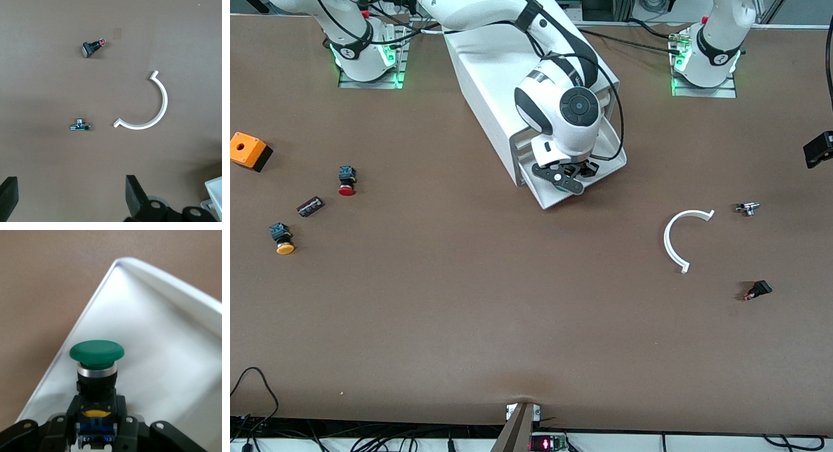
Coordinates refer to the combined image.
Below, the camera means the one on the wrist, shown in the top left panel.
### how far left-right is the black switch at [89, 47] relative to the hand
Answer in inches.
Close to 1 inch to the right.

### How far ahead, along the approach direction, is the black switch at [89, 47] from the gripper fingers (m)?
Looks like 0.33 metres.

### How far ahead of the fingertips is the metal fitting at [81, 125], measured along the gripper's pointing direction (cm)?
39 centimetres.

